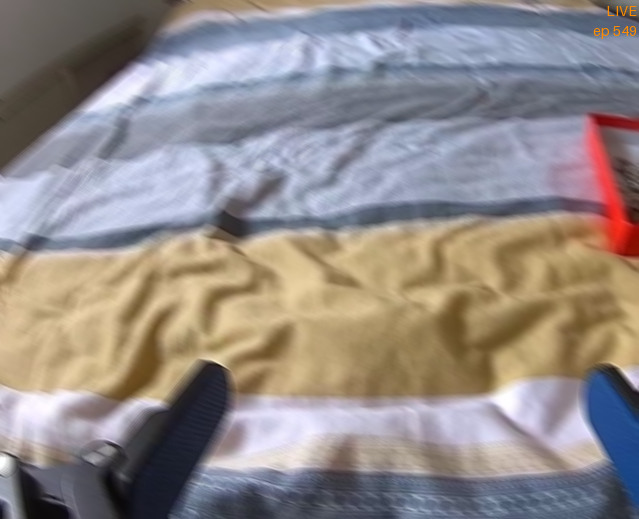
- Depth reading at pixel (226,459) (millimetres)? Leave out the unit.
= 229
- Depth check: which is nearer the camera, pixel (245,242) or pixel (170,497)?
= pixel (170,497)
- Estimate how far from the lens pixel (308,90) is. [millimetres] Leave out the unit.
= 637
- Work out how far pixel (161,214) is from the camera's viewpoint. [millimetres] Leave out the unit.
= 436
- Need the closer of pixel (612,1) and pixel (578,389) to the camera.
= pixel (578,389)
